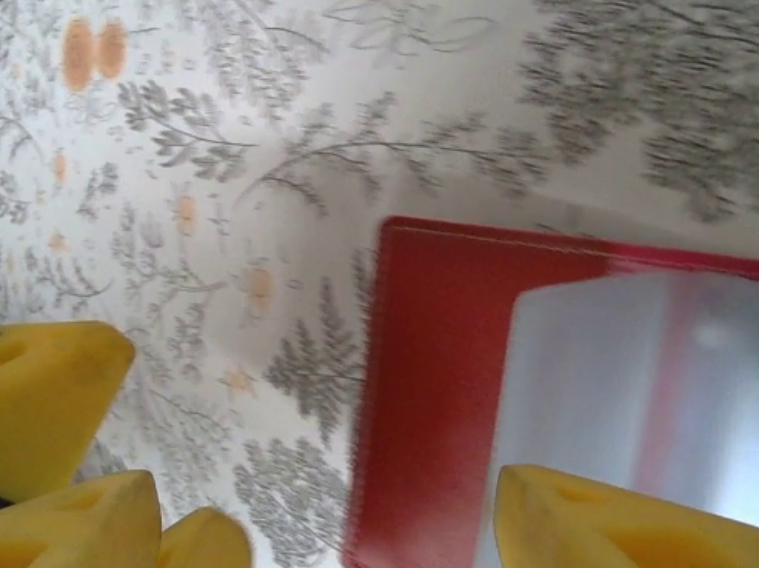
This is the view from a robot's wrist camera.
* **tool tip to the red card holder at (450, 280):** 3.2 in
